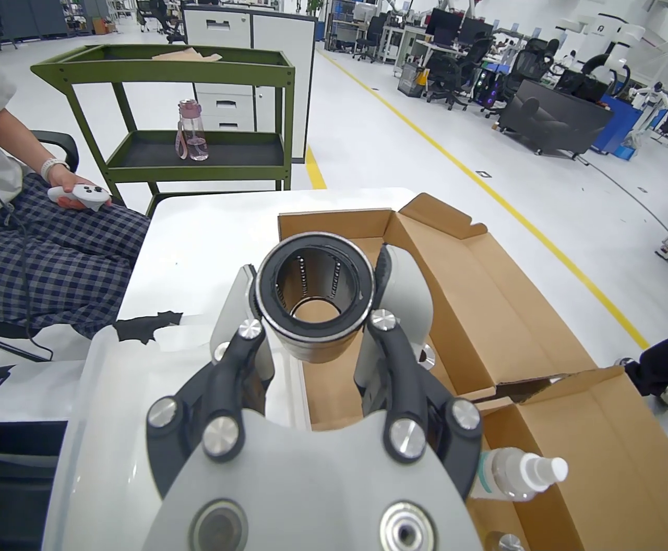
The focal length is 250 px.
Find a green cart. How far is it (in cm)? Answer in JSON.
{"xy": [147, 157], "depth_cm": 97.9}
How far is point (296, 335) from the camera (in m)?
0.10
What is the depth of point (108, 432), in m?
0.26
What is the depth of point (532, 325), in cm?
40.7
